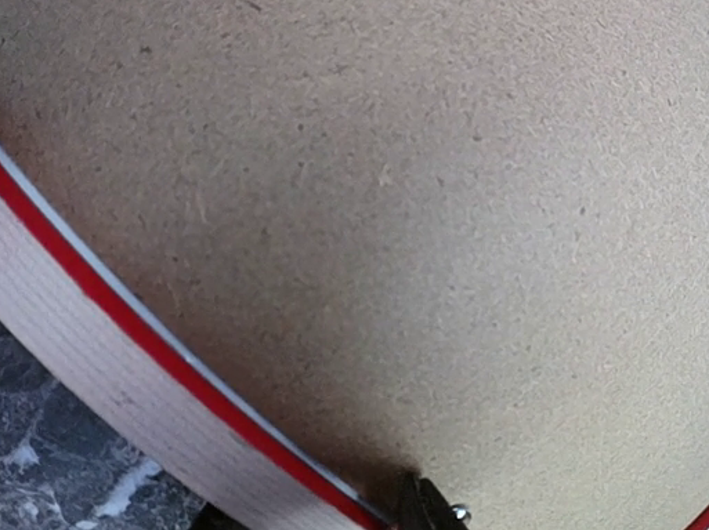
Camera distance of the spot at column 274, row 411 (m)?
0.08
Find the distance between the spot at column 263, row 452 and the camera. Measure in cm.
8
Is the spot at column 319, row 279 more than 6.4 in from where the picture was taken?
no
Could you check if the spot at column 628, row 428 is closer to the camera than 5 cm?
no
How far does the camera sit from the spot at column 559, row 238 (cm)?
9
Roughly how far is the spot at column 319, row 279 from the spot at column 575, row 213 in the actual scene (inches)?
2
